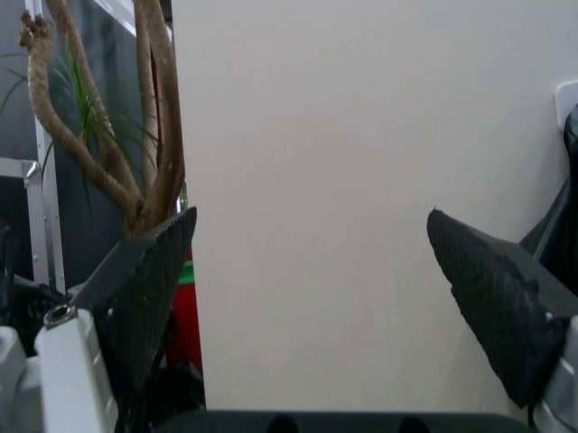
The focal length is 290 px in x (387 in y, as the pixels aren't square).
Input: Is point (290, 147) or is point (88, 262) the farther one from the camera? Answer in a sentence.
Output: As for point (290, 147) and point (88, 262), the farther away is point (88, 262).
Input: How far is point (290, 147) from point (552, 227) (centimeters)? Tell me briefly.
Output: The distance of point (290, 147) from point (552, 227) is about 36.3 cm.
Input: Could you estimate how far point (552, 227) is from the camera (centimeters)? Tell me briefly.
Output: In camera coordinates, point (552, 227) has a depth of 36.2 cm.
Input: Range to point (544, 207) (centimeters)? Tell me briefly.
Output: The picture puts point (544, 207) at a depth of 41.1 cm.
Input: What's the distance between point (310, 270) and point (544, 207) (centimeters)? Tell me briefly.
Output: Point (310, 270) and point (544, 207) are 34.4 cm apart.
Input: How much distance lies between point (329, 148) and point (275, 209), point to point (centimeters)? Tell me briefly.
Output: As the crow flies, point (329, 148) to point (275, 209) is 11.6 cm.
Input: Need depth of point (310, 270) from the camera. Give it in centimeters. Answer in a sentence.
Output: From the viewpoint of this photo, point (310, 270) is 48.0 cm away.
